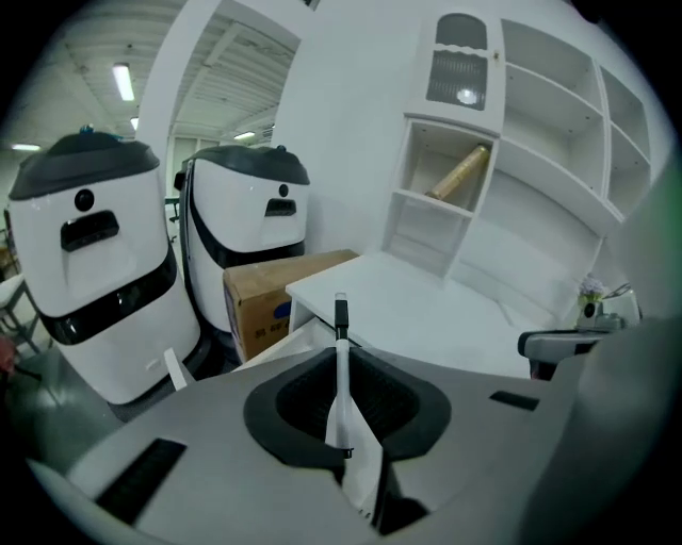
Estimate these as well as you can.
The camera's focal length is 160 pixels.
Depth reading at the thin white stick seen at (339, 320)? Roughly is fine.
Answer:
About 12 cm from the camera.
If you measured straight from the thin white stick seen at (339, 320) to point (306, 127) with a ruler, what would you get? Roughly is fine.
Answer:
Straight line: 127 cm.
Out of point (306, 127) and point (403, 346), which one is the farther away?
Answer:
My answer is point (306, 127).
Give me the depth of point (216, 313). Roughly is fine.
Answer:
About 62 cm.
